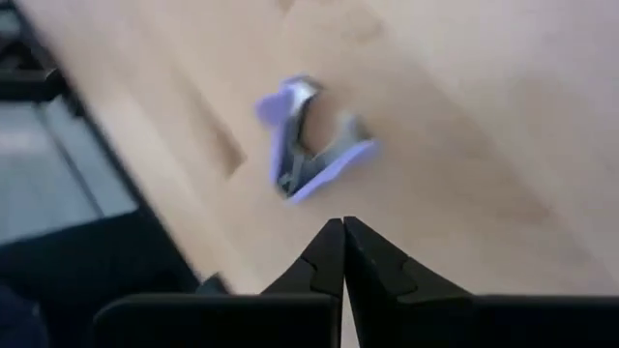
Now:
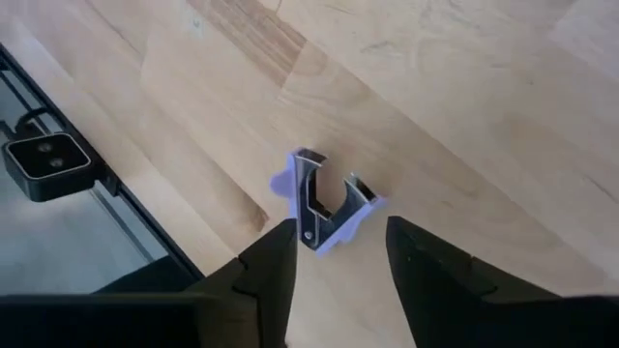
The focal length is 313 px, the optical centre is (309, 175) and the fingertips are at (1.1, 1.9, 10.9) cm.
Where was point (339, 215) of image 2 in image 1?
[323, 157]
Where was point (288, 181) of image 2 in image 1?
[277, 109]
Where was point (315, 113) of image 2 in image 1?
[320, 45]
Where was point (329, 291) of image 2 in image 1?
[292, 243]
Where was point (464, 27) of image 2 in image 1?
out of view
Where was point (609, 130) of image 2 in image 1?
out of view
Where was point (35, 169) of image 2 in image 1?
out of view
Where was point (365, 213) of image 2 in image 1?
[351, 156]
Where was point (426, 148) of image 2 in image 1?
[431, 96]
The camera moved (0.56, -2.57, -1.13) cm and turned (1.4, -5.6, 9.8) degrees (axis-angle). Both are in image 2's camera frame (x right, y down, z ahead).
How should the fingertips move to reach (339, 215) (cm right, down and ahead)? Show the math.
In image 1: (323, 157)
Lens distortion: small
Corrected for the turn = (323, 157) rotated by (-1.4, 5.6, -9.8) degrees = (351, 160)
Shift in y = 160 - 215 = -55 px
Pixels from centre = 160 - 175 = -15 px
Depth = (focal length * move down - pixels from centre * move ahead) / shift = (313 * (-2.57) - (-15) * (-1.13)) / (-55) = (-804.41 - 16.95) / (-55) = -821.36 / (-55) = 14.9 cm
Right of the camera = (x - centre x) * depth / focal length = (339 - 309) * 14.9 / 313 = 1.4 cm
Down from the camera = (y - centre y) * depth / focal length = (215 - 175) * 14.9 / 313 = 1.9 cm
Offset = (right, down, depth) - fingertips = (1.4, 1.9, 14.9) - (1.1, 1.9, 10.9) = (0.3, 0.0, 4.0) cm
Between the fingers? no
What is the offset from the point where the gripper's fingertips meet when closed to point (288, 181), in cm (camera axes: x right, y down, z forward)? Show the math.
In image 1: (277, 109)
Lens distortion: small
Corrected for the turn = (277, 109) rotated by (-1.4, 5.6, -9.8) degrees = (298, 121)
Shift in y = 121 - 181 = -60 px
Pixels from centre = 121 - 175 = -54 px
Depth = (focal length * move down - pixels from centre * move ahead) / shift = (313 * (-2.57) - (-54) * (-1.13)) / (-60) = (-804.41 - 61.02) / (-60) = -865.43 / (-60) = 14.4 cm
Right of the camera = (x - centre x) * depth / focal length = (288 - 309) * 14.4 / 313 = -1.0 cm
Down from the camera = (y - centre y) * depth / focal length = (181 - 175) * 14.4 / 313 = 0.3 cm
Offset = (right, down, depth) - fingertips = (-1.0, 0.3, 14.4) - (1.1, 1.9, 10.9) = (-2.1, -1.6, 3.5) cm
Between the fingers? no
